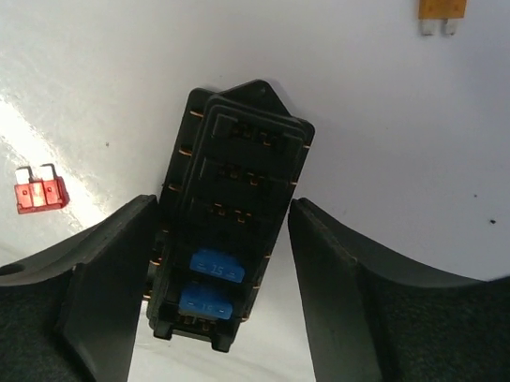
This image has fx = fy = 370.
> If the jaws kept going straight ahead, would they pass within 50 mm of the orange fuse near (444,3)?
No.
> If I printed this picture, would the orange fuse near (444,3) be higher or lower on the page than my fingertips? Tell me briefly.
The orange fuse near (444,3) is higher in the picture.
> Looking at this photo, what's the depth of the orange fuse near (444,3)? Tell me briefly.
It's 143 mm away.
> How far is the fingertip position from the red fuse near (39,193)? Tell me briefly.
73 mm.
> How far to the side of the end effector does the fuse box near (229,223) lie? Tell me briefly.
About 6 mm right, I think.
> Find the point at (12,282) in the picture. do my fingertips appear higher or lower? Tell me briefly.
The fingertips are higher in the picture.
